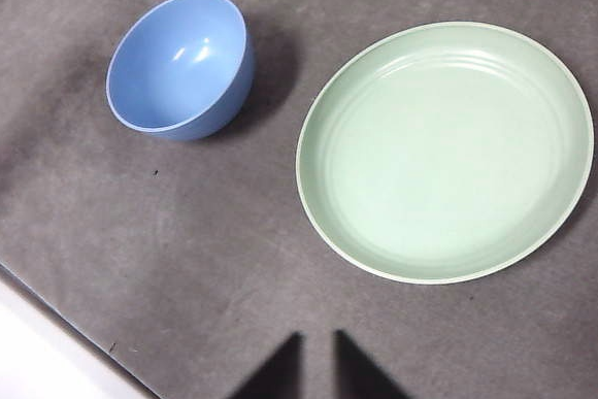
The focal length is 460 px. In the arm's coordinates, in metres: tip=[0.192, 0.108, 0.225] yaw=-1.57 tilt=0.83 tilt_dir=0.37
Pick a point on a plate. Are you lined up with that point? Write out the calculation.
Plate: at (444, 152)
Where the gripper would land if lowered vertically: (429, 395)
Offset right in the image ≈ 0.026 m
Offset up in the image ≈ 0.170 m
Image right, in the arm's axes = (cos(yaw), sin(yaw)) = (cos(-1.57), sin(-1.57)) = (0.001, -1.000)
Image up, in the arm's axes = (-sin(yaw), cos(yaw)) = (1.000, 0.001)
Move = offset right × image right + offset up × image up = 0.026 × (0.001, -1.000) + 0.170 × (1.000, 0.001) = (0.170, -0.026) m
New position = tip + move = (0.192, 0.108) + (0.170, -0.026) = (0.362, 0.082) m
Length of the move = √(0.170² + (-0.026)²) = 0.172 m
Lined up (within 0.02 m)? 0.172 ≥ 0.02, so no
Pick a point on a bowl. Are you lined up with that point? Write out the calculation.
Bowl: at (179, 66)
Where the gripper would land if lowered vertically: (429, 395)
Offset right in the image ≈ -0.206 m
Offset up in the image ≈ 0.297 m
Image right, in the arm's axes = (cos(yaw), sin(yaw)) = (cos(-1.57), sin(-1.57)) = (0.001, -1.000)
Image up, in the arm's axes = (-sin(yaw), cos(yaw)) = (1.000, 0.001)
Move = offset right × image right + offset up × image up = -0.206 × (0.001, -1.000) + 0.297 × (1.000, 0.001) = (0.297, 0.206) m
New position = tip + move = (0.192, 0.108) + (0.297, 0.206) = (0.489, 0.314) m
Length of the move = √(0.297² + 0.206²) = 0.361 m
Lined up (within 0.02 m)? 0.361 ≥ 0.02, so no
